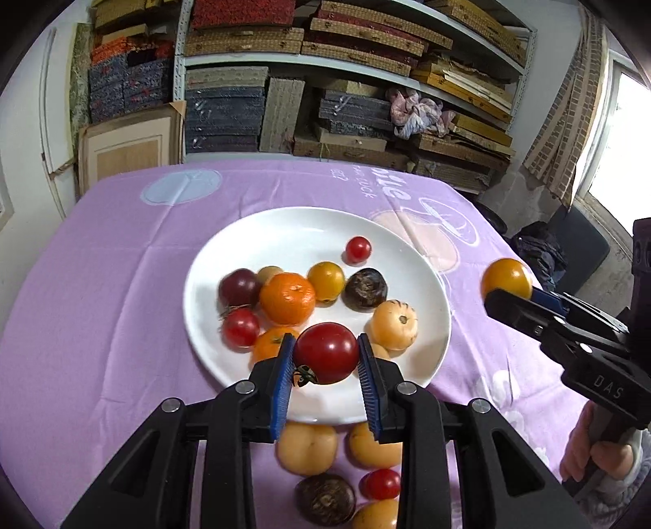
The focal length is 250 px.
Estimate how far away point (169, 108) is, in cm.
76.5
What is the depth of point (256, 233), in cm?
28.4
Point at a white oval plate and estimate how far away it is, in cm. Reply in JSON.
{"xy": [292, 239], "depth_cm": 30.4}
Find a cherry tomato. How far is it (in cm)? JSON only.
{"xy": [326, 351], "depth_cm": 10.2}
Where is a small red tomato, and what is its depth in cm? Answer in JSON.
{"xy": [240, 327], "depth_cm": 18.4}
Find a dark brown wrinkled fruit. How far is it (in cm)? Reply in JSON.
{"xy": [322, 491], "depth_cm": 12.2}
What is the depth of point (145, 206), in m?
0.334
